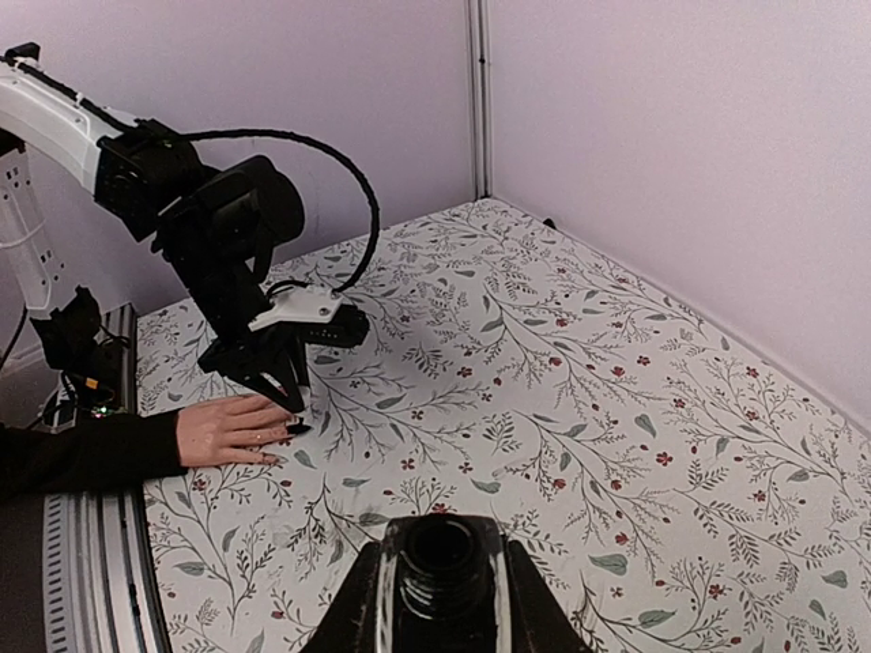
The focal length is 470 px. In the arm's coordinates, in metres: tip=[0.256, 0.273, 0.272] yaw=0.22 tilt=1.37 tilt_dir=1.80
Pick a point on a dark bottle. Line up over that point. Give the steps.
Dark bottle: pixel (445, 585)
Where the gripper would land: (443, 561)
Gap right in the picture ≈ 0.002 m
Gap up in the picture ≈ -0.014 m
Picture right, in the arm's axes = (cos(yaw), sin(yaw)) = (cos(0.22), sin(0.22)) = (0.976, 0.218)
Picture up, in the arm's axes = (-sin(yaw), cos(yaw)) = (-0.218, 0.976)
Move = gap right × picture right + gap up × picture up = 0.002 × (0.976, 0.218) + (-0.014) × (-0.218, 0.976) = (0.005, -0.013) m
New position = tip + move = (0.256, 0.273) + (0.005, -0.013) = (0.261, 0.260) m
Length of the move = √(0.005² + (-0.013)²) = 0.014 m
Lined up before the move (within 0.02 m)? 0.014 < 0.02, so yes
